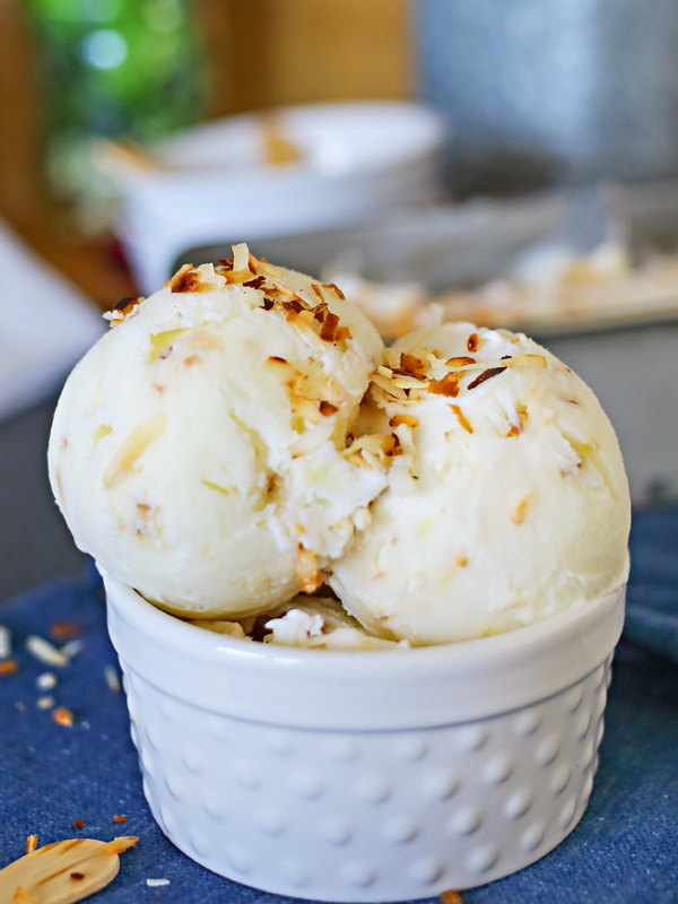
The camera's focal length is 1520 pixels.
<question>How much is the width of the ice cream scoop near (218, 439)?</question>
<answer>Just about 57 mm.</answer>
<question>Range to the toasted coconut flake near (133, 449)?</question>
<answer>Estimated at 242 mm.</answer>
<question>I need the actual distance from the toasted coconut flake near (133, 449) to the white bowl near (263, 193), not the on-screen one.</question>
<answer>Around 368 mm, point to point.</answer>
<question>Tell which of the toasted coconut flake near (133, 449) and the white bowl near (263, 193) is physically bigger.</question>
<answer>The white bowl.</answer>
